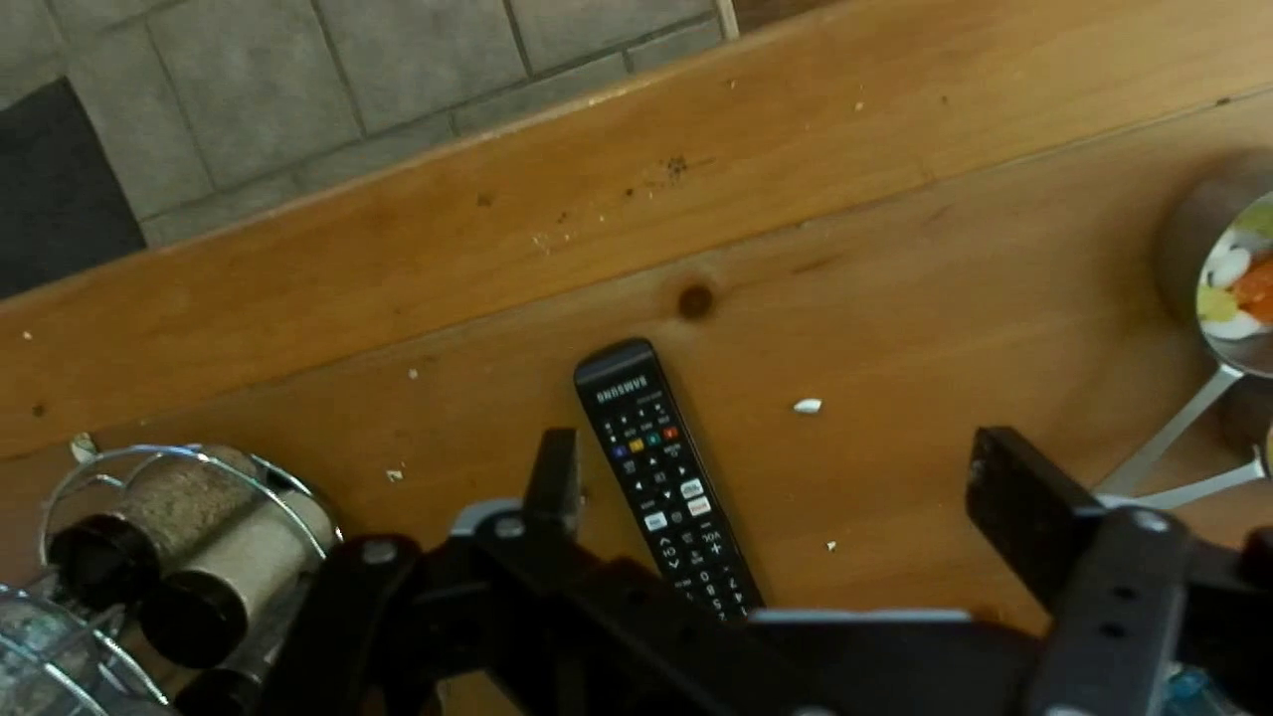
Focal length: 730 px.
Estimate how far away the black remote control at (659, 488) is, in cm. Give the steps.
Real span: about 4.1 cm
Edges: (629, 502), (703, 469)
Span in the image = sqrt((703 - 629)^2 + (502 - 469)^2) = 81 px
Distance = focal length * real span / span in the image = 730 * 4.1 / 81 = 37.0 cm
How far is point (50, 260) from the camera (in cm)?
144.7
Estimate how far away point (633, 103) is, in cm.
33.4
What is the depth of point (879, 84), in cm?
31.6
